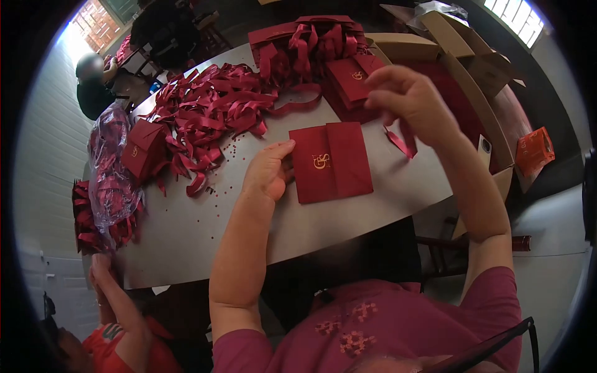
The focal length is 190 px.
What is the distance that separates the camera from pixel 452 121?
170 mm

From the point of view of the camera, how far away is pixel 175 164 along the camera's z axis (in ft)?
1.24

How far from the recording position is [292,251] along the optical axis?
0.34 m

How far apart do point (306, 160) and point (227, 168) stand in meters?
0.18

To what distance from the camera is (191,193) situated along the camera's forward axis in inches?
14.72

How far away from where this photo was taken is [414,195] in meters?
0.33

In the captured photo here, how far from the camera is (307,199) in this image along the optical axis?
13.20 inches

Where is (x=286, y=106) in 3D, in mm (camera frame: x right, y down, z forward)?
(-45, -208, 401)

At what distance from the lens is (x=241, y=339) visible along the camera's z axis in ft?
0.72

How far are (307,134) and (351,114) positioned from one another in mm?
112

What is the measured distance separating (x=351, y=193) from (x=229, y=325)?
0.31 meters

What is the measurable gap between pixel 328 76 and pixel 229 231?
0.38 meters

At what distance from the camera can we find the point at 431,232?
3.254ft

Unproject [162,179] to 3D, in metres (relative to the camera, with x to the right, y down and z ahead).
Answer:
(-0.376, -0.047, 0.398)

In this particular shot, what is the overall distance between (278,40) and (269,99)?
148 mm

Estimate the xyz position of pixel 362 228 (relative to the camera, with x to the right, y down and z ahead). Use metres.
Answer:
(0.103, 0.056, 0.338)

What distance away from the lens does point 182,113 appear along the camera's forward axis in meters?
0.39
